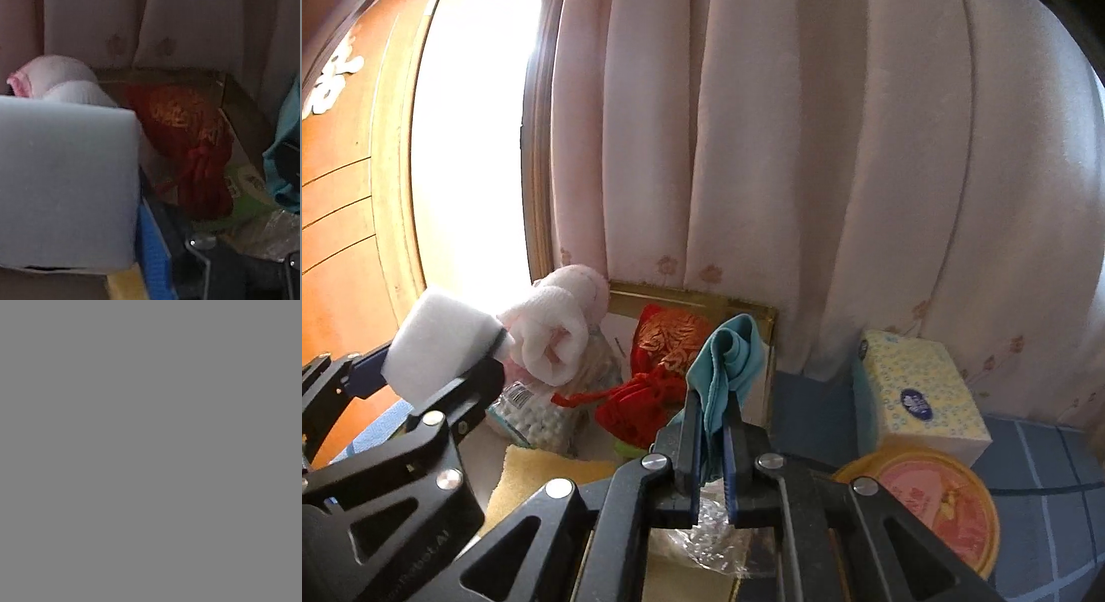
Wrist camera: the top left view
Of the pair the white foam block at pixel [43, 180] and the gold-rimmed box at pixel [240, 95], the one farther out is the gold-rimmed box.
Of the pair pixel [32, 249] and pixel [172, 41], the one farther out is pixel [172, 41].
Of the pair pixel [99, 164] and pixel [230, 26], the one farther out is pixel [230, 26].
Of the pair pixel [214, 111] and pixel [36, 116], the one farther out is pixel [214, 111].
From the lens, pixel [182, 286] is about 8.0 centimeters away.
The Euclidean distance from pixel [32, 249] to pixel [36, 116] measures 4.4 centimeters.
